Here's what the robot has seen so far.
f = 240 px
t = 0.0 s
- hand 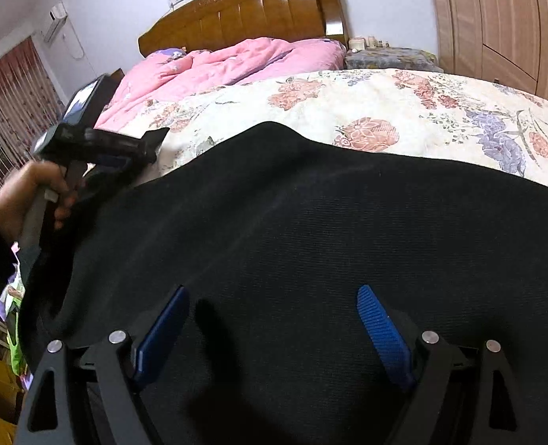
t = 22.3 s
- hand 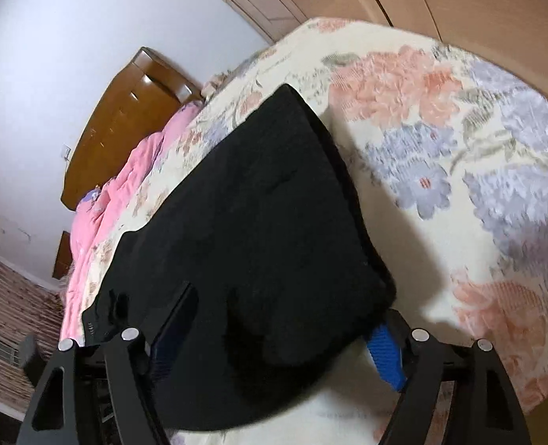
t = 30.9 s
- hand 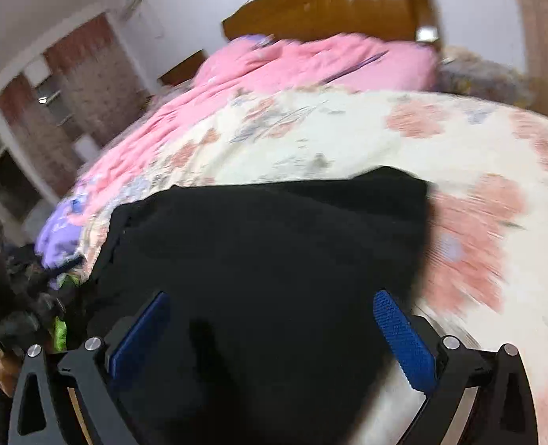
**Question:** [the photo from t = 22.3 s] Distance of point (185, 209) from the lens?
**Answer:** ~24.2 cm

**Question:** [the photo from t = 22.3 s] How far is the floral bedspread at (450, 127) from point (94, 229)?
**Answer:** ~174.6 cm

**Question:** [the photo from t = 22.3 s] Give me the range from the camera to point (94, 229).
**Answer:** ~129.1 cm

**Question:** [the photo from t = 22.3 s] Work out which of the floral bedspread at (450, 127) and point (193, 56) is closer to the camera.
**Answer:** the floral bedspread at (450, 127)

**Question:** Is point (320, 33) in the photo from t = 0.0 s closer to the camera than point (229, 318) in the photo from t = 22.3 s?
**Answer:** no

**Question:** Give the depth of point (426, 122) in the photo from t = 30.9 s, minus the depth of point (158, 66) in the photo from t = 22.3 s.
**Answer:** -106.7 cm

